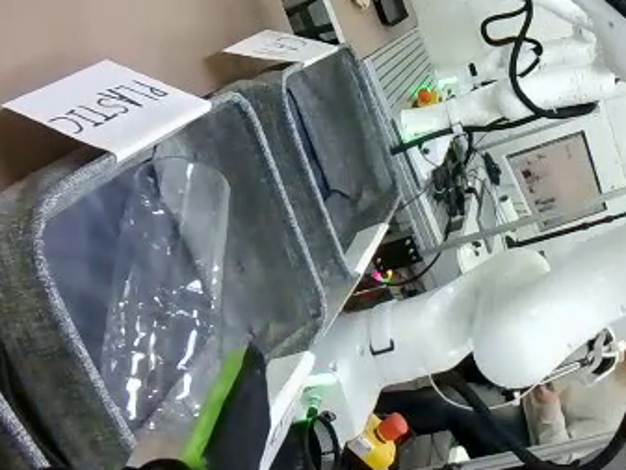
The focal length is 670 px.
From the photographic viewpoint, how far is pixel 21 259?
0.32 m

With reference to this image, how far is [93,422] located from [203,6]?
0.53 meters

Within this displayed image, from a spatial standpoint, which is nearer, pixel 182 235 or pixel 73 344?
pixel 73 344

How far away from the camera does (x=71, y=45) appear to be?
0.52m

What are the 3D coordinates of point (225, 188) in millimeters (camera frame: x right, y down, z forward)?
(-76, -40, 582)

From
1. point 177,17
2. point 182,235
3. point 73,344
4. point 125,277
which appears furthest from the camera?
point 177,17

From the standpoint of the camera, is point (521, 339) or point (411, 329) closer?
point (521, 339)

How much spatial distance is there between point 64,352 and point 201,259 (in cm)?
27.1

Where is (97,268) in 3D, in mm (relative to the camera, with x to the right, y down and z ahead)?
(-160, 25, 482)

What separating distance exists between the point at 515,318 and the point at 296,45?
0.41 meters

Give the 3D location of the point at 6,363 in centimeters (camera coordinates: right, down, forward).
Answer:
(-17.9, 7.4, 36.0)

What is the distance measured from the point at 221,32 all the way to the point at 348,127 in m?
0.23

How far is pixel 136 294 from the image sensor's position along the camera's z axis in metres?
0.52

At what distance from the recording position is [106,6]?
1.883 feet

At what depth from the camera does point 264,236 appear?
0.59m

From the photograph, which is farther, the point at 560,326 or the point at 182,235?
the point at 560,326

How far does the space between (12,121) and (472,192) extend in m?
2.21

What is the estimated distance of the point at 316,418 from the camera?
34.38 inches

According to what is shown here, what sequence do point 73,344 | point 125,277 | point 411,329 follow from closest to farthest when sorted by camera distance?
point 73,344
point 125,277
point 411,329

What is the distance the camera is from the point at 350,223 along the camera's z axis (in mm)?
863

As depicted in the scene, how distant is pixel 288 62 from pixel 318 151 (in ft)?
0.76

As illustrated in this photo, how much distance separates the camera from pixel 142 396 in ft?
1.60

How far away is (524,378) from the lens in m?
0.78
